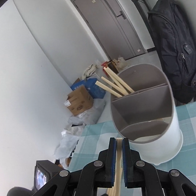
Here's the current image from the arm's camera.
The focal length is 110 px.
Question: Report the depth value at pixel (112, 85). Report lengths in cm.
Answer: 20.9

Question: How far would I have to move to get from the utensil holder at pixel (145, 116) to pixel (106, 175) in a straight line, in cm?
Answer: 16.3

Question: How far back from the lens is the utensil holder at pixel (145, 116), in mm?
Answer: 198

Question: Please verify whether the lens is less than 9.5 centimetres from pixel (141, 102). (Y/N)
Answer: N.

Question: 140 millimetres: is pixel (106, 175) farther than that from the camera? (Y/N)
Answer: N.

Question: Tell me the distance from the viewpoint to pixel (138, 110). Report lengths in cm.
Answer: 19.6

